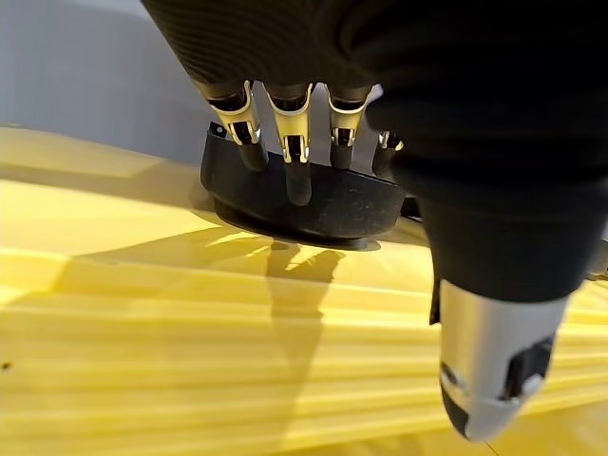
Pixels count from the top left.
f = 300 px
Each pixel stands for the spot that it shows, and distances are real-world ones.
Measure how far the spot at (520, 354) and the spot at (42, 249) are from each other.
12.6 centimetres
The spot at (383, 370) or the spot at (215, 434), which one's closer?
the spot at (215, 434)
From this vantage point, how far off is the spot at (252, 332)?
10.3 centimetres
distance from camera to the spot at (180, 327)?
9.5 centimetres
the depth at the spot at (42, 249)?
8.5 centimetres
